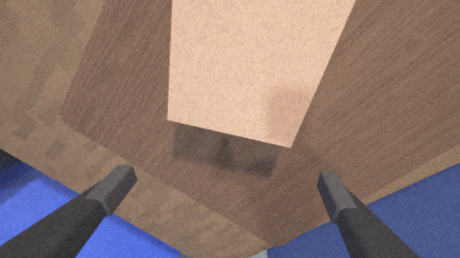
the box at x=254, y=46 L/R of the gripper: right
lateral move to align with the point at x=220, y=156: left 3.0cm
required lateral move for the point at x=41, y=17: left
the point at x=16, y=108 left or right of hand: left
